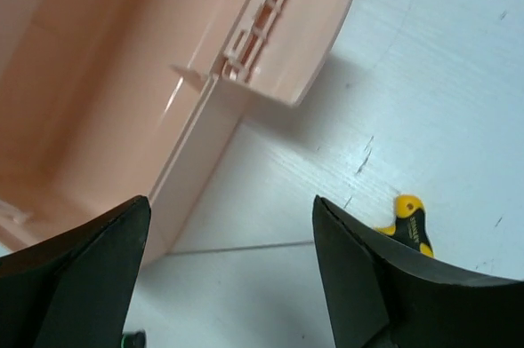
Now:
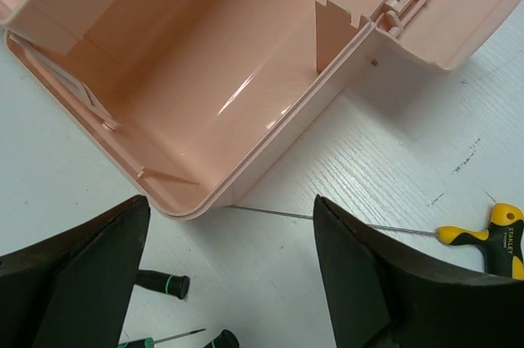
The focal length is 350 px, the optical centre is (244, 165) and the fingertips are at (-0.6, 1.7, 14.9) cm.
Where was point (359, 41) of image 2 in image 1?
[209, 91]
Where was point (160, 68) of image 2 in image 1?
[75, 137]
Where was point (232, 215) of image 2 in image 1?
[169, 262]
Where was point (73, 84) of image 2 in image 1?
out of view
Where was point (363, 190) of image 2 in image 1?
[280, 212]
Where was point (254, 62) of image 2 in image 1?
[158, 110]
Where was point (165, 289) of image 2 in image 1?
out of view
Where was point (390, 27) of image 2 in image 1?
[237, 71]
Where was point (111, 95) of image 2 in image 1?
[34, 175]
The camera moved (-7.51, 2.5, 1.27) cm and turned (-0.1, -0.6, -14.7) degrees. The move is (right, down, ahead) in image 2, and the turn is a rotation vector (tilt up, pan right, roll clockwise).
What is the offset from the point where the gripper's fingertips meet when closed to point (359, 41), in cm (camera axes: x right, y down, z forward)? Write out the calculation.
Match in image 1: (209, 91)
Lens distortion: small
Without the rotation = (209, 91) rotated by (0.1, 0.6, 14.7) degrees = (233, 84)
Disparity in x = 233 - 359 = -126 px
Pixels from centre = 233 - 244 = -11 px
Depth = (focal length × move right - pixels from centre × move ahead) / disparity = (350 × (-7.51) - (-11) × 1.27) / (-126) = (-2628.5 - (-13.97)) / (-126) = -2614.53 / (-126) = 20.8 cm
Right of the camera = (x - centre x) × depth / focal length = (359 - 244) × 20.8 / 350 = 6.8 cm
Down from the camera = (y - centre y) × depth / focal length = (41 - 165) × 20.8 / 350 = -7.4 cm
Offset = (right, down, depth) - fingertips = (6.8, -7.4, 20.8) - (-0.6, 1.7, 14.9) = (7.4, -9.1, 5.9) cm
Between the fingers? no
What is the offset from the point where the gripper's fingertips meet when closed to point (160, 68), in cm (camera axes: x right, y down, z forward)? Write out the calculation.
Match in image 1: (75, 137)
Lens distortion: small
Without the rotation = (75, 137) rotated by (0.1, 0.6, 14.7) degrees = (92, 95)
Disparity in x = 92 - 160 = -68 px
Pixels from centre = 92 - 244 = -152 px
Depth = (focal length × move right - pixels from centre × move ahead) / disparity = (350 × (-7.51) - (-152) × 1.27) / (-68) = (-2628.5 - (-193.04)) / (-68) = -2435.46 / (-68) = 35.8 cm
Right of the camera ≈ -8.7 cm
Down from the camera ≈ -10.1 cm
Offset = (right, down, depth) - fingertips = (-8.7, -10.1, 35.8) - (-0.6, 1.7, 14.9) = (-8.1, -11.8, 20.9) cm
Between the fingers? no
